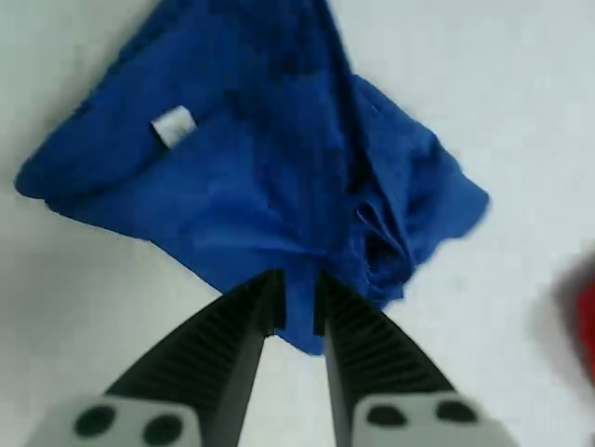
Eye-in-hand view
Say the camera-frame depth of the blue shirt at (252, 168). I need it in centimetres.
20.3

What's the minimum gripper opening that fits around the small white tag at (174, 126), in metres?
0.018

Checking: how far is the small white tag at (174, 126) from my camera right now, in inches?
7.9

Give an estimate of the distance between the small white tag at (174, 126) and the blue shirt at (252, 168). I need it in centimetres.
4.1

